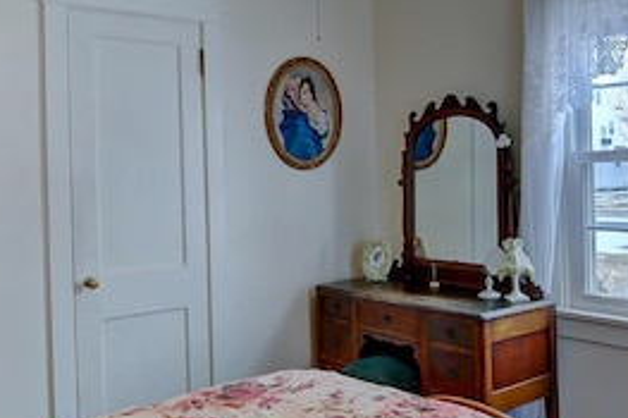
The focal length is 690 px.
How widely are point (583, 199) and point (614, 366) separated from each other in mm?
720

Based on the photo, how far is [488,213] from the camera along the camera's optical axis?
3299 millimetres

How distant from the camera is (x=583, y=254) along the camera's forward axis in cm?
302

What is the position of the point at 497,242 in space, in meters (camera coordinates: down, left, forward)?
(0.15, -0.88, 3.24)

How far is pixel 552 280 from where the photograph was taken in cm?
306

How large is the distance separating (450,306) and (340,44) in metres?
1.66

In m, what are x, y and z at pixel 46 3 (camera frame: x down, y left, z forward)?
(-0.85, 1.10, 2.88)

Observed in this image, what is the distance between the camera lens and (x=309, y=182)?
12.3 feet

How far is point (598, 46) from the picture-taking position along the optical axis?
9.10ft

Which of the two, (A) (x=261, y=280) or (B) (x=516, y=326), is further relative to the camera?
(A) (x=261, y=280)

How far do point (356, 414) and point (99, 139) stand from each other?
1.88 meters

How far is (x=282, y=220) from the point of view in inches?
144

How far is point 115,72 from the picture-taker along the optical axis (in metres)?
3.09

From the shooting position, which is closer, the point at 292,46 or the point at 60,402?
the point at 60,402

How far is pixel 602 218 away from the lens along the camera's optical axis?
2.96 meters

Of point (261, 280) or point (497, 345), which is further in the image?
point (261, 280)

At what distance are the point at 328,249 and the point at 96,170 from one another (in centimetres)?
134

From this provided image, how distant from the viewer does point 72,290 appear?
2.99m

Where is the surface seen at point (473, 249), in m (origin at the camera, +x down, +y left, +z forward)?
(0.19, -0.79, 3.38)

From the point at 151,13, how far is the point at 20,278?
1.28 m

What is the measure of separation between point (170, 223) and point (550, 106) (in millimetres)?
1795
